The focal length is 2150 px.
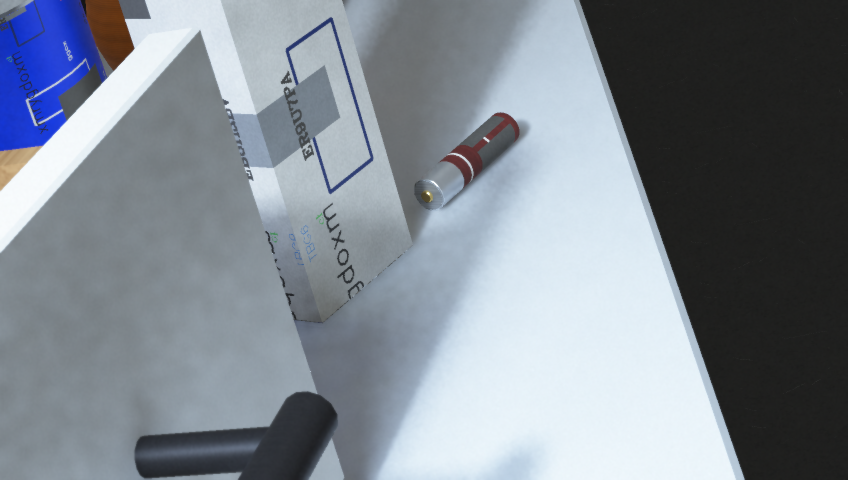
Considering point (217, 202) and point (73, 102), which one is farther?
point (73, 102)

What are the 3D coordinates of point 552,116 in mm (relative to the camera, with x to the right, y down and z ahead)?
(40, -38, 666)

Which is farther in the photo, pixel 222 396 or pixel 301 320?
pixel 301 320

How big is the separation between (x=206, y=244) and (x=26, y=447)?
81mm

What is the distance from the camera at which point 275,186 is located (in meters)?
0.562

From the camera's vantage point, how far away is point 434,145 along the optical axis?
67.0 centimetres

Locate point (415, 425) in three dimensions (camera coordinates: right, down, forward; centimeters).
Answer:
(-0.2, 4.5, 51.9)

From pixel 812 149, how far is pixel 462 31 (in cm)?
181.4

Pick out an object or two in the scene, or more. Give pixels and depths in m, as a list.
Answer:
- battery (466, 161): 0.631 m

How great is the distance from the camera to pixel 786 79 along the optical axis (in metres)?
2.713

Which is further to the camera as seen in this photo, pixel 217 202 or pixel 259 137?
pixel 259 137

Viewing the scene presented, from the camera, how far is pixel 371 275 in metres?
0.594

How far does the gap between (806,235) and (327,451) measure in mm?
1903

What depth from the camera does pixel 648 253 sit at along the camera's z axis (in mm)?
568

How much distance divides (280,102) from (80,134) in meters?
0.166

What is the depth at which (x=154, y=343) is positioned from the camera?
1.331 ft

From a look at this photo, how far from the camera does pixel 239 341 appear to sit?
0.440 m

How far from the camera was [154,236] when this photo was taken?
0.410 metres
